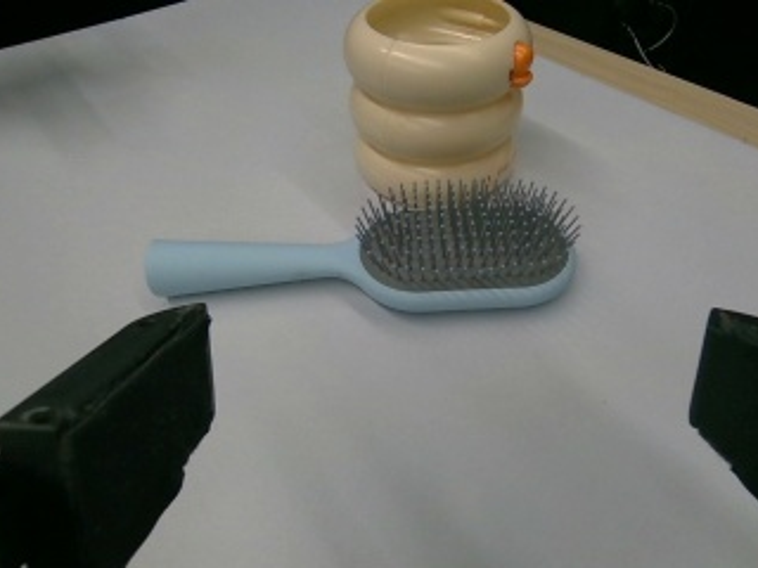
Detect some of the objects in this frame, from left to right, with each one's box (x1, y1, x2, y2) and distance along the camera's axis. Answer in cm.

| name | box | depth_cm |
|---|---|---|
| light blue hairbrush | [144, 182, 580, 312] | 26.1 |
| cream ceramic cup | [346, 0, 533, 194] | 26.0 |

